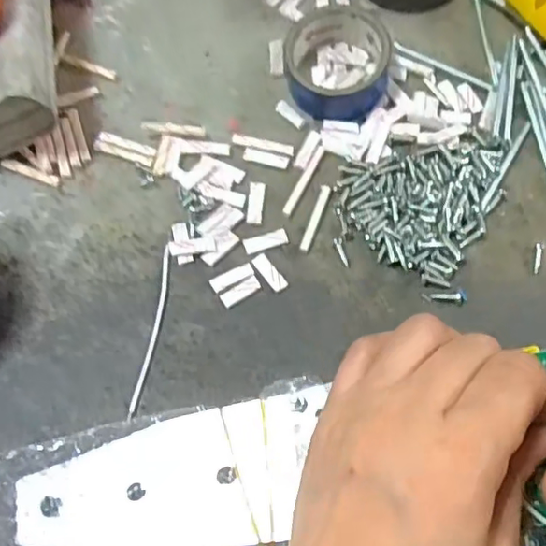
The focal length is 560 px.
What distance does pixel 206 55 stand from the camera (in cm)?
34.2

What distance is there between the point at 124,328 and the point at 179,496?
89 millimetres

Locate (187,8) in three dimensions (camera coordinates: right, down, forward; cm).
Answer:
(-4.3, -13.3, 35.6)

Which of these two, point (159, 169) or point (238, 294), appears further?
point (159, 169)

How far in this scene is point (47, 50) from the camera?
302mm

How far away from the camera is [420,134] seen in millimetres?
307

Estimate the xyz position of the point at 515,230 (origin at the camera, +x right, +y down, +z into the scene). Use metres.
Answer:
(0.121, -0.018, 0.281)

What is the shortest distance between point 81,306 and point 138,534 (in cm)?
11.5

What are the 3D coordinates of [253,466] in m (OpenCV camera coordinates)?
(-0.007, 0.077, 0.209)

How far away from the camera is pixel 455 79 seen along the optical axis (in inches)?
12.66

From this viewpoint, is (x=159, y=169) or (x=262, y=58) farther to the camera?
(x=262, y=58)

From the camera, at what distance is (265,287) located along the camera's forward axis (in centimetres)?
27.3

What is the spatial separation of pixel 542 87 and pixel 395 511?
258mm

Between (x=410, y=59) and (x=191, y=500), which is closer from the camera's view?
(x=191, y=500)

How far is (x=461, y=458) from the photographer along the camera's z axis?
0.135 metres

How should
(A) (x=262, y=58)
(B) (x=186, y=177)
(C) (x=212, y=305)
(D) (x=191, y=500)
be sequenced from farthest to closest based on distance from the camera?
(A) (x=262, y=58)
(B) (x=186, y=177)
(C) (x=212, y=305)
(D) (x=191, y=500)

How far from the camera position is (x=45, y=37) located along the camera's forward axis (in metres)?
0.309

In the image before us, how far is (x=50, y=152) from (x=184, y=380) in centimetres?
13.7

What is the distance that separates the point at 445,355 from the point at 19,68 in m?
0.225

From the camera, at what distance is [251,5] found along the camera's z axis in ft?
1.167

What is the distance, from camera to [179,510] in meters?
0.207

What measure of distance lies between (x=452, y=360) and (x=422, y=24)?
0.781ft

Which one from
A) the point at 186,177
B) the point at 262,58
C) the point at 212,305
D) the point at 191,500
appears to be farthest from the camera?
the point at 262,58
